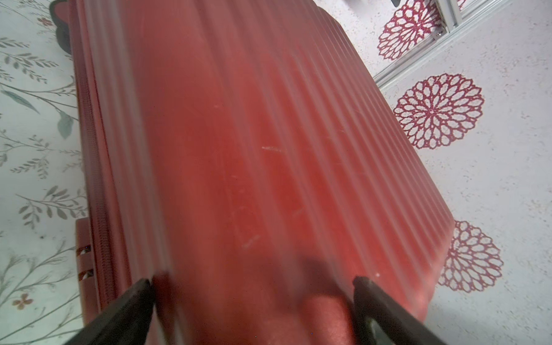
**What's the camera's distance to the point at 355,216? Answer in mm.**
143

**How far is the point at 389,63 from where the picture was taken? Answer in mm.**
695

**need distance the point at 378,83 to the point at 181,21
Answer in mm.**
782

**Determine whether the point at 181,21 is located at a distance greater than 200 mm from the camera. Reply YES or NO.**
NO.

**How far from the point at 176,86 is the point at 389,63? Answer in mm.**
777

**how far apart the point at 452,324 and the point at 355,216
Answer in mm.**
680

